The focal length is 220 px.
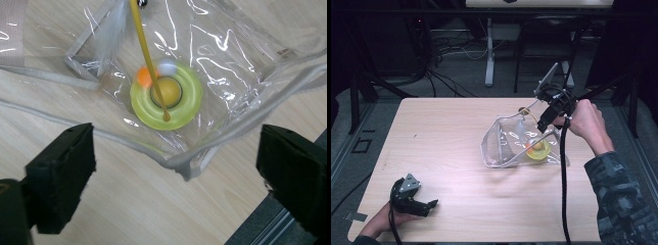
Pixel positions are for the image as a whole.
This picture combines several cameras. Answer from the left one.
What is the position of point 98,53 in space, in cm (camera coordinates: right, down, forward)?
(-8.7, -9.3, 29.5)

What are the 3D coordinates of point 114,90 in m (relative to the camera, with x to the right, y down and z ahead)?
(-0.067, -0.044, 0.304)

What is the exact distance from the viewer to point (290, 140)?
8.0 centimetres

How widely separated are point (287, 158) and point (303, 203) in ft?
0.049

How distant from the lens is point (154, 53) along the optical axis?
0.307 meters

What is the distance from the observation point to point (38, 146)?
299 mm

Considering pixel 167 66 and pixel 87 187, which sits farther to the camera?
pixel 87 187

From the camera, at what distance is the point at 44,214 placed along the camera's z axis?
66mm

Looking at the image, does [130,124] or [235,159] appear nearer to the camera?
[130,124]

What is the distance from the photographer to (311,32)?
1.090 ft

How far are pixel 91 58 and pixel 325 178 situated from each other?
0.289 meters

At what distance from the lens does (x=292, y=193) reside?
0.077 metres

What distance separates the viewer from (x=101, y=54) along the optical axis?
296 mm

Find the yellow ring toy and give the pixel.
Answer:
(167, 95)

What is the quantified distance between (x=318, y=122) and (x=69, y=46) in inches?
15.05

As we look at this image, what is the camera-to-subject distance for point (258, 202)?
347 millimetres

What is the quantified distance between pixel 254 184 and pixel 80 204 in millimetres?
262

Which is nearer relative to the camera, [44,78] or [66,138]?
[66,138]
